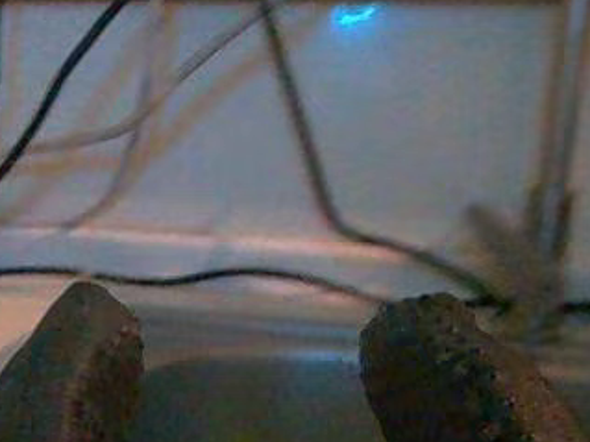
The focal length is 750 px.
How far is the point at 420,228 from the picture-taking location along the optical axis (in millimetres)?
494

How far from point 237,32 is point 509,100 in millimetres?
174

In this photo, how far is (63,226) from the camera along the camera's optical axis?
53.0 centimetres

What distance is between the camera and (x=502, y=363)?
8.0 centimetres

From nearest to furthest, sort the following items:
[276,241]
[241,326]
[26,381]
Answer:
[26,381] < [241,326] < [276,241]

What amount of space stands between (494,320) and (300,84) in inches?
7.55

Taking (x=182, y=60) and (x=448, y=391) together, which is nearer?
(x=448, y=391)

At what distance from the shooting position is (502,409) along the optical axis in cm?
7.4

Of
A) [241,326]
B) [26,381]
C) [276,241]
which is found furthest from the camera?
[276,241]

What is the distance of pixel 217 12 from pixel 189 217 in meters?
0.140

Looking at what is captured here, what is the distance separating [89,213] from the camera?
525mm

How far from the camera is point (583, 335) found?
0.458 m

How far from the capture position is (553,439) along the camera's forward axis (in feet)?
0.227

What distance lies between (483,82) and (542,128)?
0.045m

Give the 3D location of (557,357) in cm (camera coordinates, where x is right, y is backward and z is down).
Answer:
(14.6, -42.8, 7.7)

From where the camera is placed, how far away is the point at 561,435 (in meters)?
0.070

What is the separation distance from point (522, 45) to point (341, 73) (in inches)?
4.23

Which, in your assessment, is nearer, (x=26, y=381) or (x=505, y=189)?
(x=26, y=381)

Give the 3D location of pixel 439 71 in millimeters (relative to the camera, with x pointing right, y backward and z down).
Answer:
(87, -471, -91)

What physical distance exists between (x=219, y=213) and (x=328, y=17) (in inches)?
5.82

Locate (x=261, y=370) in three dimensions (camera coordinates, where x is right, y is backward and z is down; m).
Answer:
(-0.019, -0.420, 0.086)

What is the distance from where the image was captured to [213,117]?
19.42 inches

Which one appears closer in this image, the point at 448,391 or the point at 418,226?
the point at 448,391
